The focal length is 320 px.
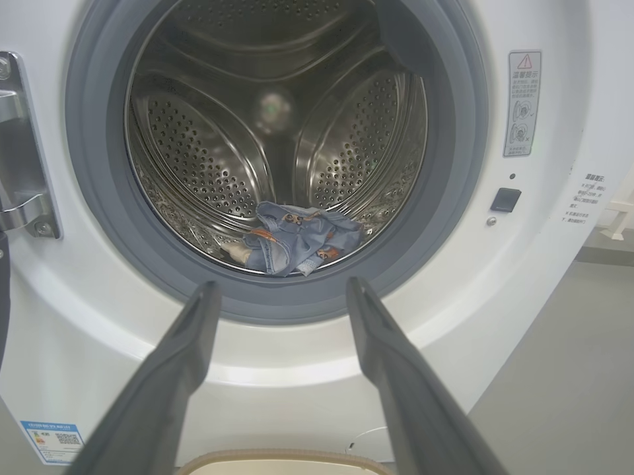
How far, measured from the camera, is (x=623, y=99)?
0.26 m

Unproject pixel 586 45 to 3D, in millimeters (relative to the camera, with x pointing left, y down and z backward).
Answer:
(-191, -136, -238)

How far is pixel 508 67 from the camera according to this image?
0.828 feet

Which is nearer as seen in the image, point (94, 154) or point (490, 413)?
point (94, 154)

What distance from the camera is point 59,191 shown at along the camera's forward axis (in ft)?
0.79

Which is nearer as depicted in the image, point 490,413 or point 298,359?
point 298,359

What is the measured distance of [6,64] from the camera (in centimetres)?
19.4

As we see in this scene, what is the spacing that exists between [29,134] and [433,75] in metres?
0.30

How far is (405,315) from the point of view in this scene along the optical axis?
0.36m

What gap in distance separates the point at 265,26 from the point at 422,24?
0.36 metres

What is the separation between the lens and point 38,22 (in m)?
0.19

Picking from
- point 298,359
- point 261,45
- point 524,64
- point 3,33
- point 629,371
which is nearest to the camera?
point 3,33

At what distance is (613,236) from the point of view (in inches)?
57.34

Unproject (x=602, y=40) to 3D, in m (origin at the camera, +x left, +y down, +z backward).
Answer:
(-0.200, -0.139, -0.234)

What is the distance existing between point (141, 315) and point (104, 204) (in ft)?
0.39

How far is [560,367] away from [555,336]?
5.28 inches

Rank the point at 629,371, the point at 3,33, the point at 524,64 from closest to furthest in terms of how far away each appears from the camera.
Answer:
the point at 3,33, the point at 524,64, the point at 629,371

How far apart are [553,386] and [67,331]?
927mm

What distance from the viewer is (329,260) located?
40.8 cm

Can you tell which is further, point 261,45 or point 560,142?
point 261,45

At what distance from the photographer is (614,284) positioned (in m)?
1.23

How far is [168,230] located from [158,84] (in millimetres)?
319

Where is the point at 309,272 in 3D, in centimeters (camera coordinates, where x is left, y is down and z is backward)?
(0.9, 4.3, -39.5)
